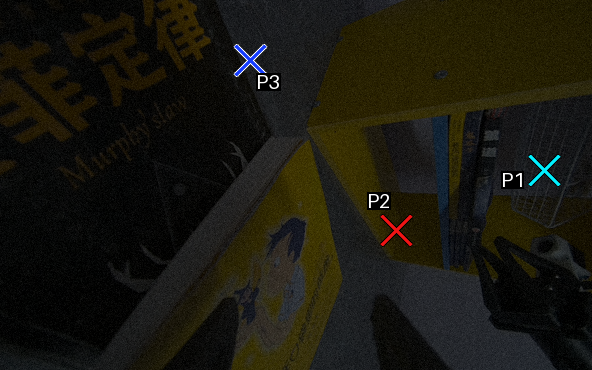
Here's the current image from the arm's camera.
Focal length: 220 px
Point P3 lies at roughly 19.7 centimeters from the camera.
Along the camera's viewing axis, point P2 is 62.7 centimeters out.
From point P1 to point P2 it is 32.6 centimeters.
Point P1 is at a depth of 38.2 centimeters.
